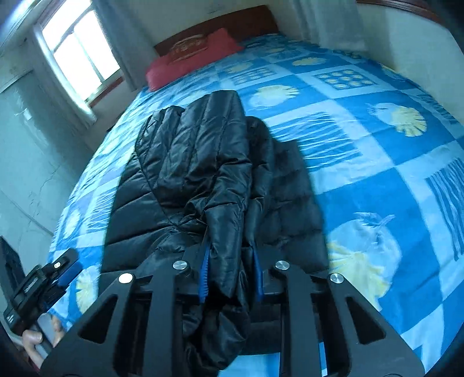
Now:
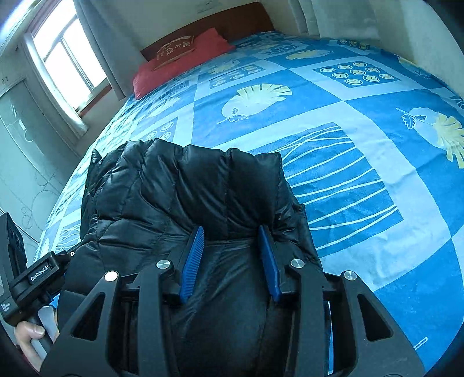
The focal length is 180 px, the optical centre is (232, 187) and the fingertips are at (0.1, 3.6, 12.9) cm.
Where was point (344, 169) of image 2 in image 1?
[329, 134]
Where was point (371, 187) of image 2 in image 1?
[343, 141]
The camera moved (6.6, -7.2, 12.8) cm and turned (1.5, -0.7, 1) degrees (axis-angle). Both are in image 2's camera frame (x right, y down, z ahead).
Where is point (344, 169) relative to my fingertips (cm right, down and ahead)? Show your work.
In image 1: (329, 134)
Lens distortion: too large to triangulate
Depth by eye ~ 14.1 cm
Right of the camera ~ 10.3 cm
Down from the camera ~ -1.6 cm
From the fingertips = (right, down, depth) - fingertips = (10.3, -1.6, 14.1) - (0.1, 3.6, 12.9) = (10.2, -5.2, 1.2) cm
Would closing now pinch that exact spot? no
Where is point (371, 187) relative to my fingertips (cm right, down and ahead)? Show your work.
In image 1: (343, 141)
Lens distortion: too large to triangulate
Depth by eye ~ 11.9 cm
Right of the camera ~ 11.8 cm
Down from the camera ~ 0.0 cm
From the fingertips = (right, down, depth) - fingertips = (11.8, 0.0, 11.9) - (0.1, 3.6, 12.9) = (11.7, -3.6, -1.0) cm
Would closing now pinch that exact spot? no
